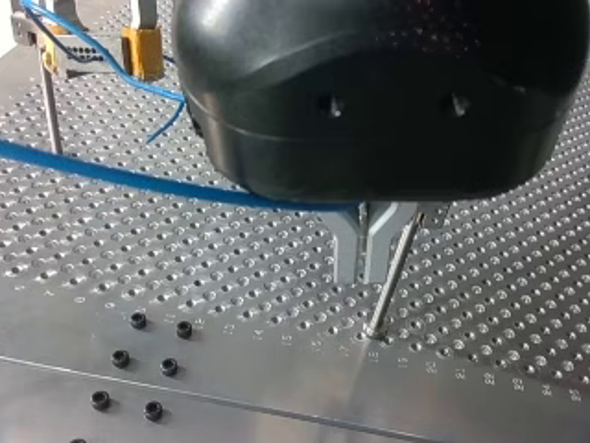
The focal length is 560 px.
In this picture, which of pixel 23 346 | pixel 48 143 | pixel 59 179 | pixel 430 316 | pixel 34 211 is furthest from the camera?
pixel 48 143

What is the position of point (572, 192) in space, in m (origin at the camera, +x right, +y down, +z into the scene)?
(0.285, -0.029, 0.568)

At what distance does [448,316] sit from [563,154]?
32.0 cm

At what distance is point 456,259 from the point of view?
0.47 meters

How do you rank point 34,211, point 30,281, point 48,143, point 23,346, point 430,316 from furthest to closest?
point 48,143 → point 34,211 → point 430,316 → point 30,281 → point 23,346

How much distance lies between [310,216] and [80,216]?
18.4 centimetres

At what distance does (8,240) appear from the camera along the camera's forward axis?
1.356ft

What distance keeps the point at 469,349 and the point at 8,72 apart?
1.708 feet

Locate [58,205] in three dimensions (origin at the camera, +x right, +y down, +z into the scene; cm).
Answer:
(-18.5, -1.2, 44.9)

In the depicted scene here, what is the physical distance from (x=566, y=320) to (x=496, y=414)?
118 millimetres

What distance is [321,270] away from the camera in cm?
43.3

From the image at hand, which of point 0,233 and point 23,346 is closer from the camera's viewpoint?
point 23,346

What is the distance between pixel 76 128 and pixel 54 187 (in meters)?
0.09

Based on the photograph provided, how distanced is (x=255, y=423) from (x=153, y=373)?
0.229ft

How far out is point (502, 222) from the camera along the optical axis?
0.51m

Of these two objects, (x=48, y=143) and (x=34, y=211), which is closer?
(x=34, y=211)

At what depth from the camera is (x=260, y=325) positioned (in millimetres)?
385

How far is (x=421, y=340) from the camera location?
0.40m

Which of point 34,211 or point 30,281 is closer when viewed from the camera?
point 30,281

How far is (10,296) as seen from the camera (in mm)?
375

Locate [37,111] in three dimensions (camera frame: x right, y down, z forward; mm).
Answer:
(-242, -103, 545)

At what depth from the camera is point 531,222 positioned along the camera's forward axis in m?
0.52

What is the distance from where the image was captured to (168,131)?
21.67 inches
